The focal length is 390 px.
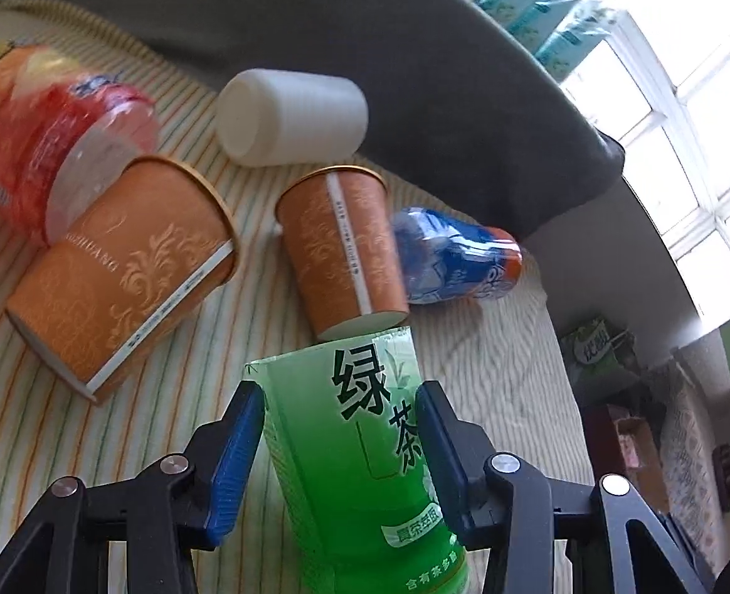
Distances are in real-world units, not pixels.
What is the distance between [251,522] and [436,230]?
0.634ft

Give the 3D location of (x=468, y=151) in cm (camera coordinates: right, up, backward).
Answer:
(12.0, 16.5, -41.1)

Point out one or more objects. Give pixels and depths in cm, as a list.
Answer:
- green cup (367,475): 11.0 cm

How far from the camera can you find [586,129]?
37.8 centimetres

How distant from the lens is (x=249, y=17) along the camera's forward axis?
280 mm

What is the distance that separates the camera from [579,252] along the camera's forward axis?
533mm

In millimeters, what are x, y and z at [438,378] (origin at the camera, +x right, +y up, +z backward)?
(50, -55, -255)

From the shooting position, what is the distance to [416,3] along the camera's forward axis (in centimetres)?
28.2

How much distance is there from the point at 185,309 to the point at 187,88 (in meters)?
0.237

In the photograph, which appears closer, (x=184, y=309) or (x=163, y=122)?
(x=184, y=309)

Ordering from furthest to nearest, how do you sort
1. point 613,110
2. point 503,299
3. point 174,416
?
1. point 613,110
2. point 503,299
3. point 174,416

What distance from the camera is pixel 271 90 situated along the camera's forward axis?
0.209 m

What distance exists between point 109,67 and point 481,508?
1.197 feet

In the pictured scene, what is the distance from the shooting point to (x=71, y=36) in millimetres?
211

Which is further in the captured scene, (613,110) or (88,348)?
(613,110)

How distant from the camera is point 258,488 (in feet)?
0.496

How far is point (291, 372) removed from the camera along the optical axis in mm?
115

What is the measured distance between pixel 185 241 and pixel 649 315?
87.1 cm
